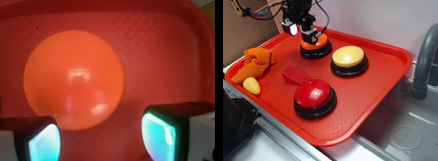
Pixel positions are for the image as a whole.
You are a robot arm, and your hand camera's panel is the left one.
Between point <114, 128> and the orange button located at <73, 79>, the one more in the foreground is the orange button located at <73, 79>.
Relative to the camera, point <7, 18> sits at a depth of 9.3 centimetres.
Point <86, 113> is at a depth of 7.8 centimetres.
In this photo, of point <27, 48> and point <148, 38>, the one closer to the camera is point <27, 48>.
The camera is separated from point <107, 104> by 8.1 centimetres.
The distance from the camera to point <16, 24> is 9.5 centimetres.
